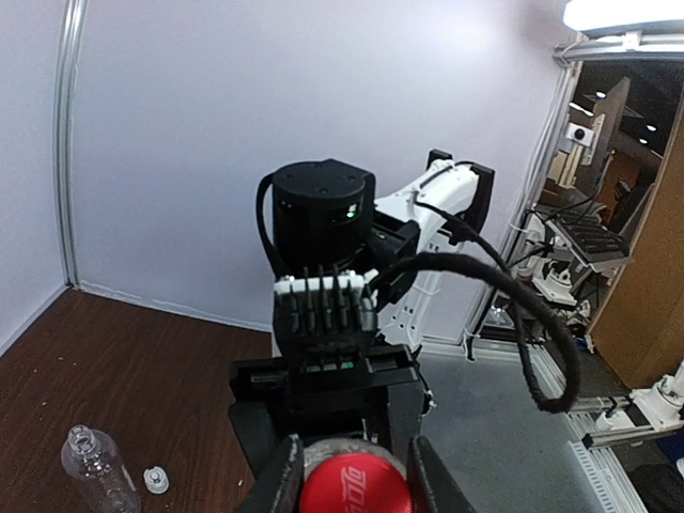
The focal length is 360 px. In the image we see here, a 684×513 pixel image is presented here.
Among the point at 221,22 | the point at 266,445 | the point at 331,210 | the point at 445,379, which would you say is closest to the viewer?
the point at 266,445

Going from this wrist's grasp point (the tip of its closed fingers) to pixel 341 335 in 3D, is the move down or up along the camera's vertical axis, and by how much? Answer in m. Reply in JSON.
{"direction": "up", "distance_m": 0.030}

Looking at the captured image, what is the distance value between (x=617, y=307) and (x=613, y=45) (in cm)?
272.5

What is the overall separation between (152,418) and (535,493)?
66.3cm

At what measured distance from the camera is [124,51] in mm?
538

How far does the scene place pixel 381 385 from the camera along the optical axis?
0.558 ft

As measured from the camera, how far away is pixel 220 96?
601 millimetres

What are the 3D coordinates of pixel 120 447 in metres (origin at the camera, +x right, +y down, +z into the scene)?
(-0.345, 0.270, 0.414)

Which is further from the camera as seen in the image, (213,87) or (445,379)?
(445,379)

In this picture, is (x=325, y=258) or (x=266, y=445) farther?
(x=325, y=258)

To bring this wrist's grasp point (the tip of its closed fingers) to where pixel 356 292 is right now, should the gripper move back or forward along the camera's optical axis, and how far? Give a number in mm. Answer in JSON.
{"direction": "forward", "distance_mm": 31}

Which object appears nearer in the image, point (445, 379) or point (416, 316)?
point (416, 316)

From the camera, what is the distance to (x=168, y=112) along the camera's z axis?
60.6cm

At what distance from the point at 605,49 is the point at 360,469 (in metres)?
0.679

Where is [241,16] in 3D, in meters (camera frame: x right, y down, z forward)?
(-0.205, -0.462, 0.535)

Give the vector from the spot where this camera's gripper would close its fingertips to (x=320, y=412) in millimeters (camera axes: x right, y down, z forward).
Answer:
(-17, 21, 79)

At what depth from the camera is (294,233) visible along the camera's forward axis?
8.16 inches

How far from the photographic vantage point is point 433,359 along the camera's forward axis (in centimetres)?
79.8

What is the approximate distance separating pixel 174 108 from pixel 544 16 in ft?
2.505

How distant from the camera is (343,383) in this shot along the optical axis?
172mm

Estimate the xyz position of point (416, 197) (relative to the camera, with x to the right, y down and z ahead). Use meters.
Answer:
(0.067, -0.072, 0.366)

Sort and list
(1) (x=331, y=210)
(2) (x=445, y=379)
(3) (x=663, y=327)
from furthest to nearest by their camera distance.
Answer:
1. (3) (x=663, y=327)
2. (2) (x=445, y=379)
3. (1) (x=331, y=210)

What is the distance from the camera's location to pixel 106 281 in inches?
29.94

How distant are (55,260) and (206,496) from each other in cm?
66.5

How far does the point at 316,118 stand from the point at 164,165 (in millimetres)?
328

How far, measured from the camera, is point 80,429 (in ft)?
0.877

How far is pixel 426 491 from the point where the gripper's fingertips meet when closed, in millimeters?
31
